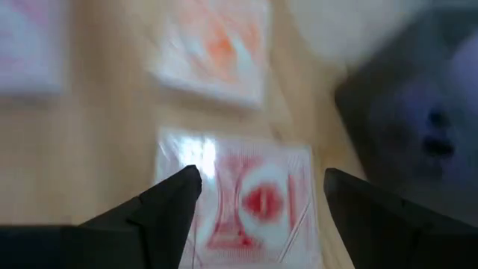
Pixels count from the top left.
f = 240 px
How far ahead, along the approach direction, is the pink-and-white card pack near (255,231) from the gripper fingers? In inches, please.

0.7 inches

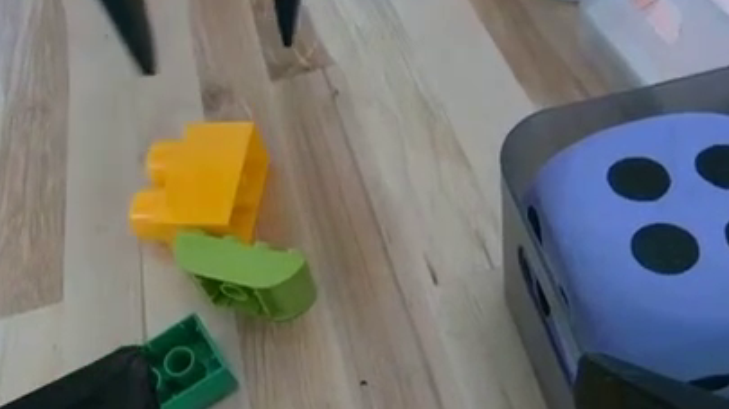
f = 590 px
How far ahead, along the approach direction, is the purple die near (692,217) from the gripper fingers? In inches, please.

2.7 inches

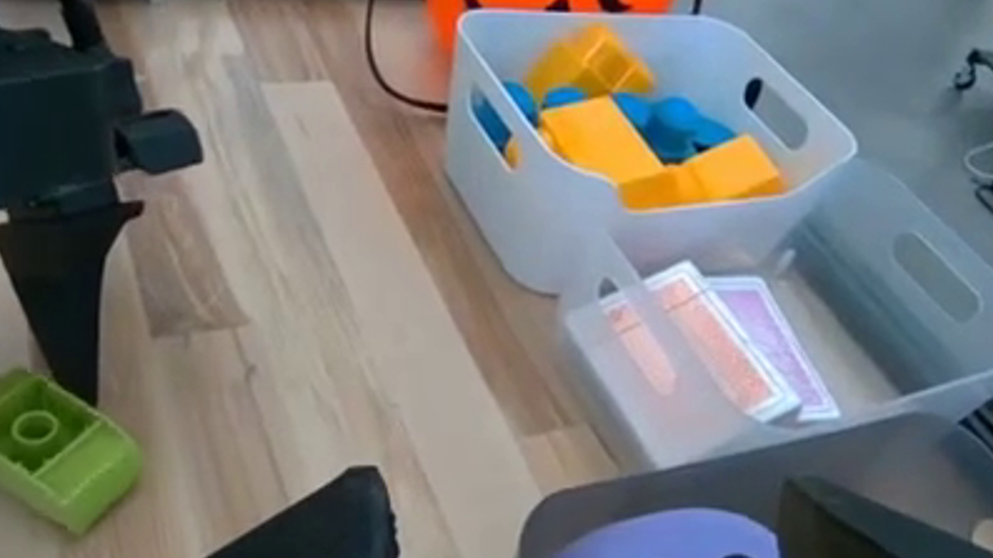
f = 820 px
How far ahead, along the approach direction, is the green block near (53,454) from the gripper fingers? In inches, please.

5.8 inches

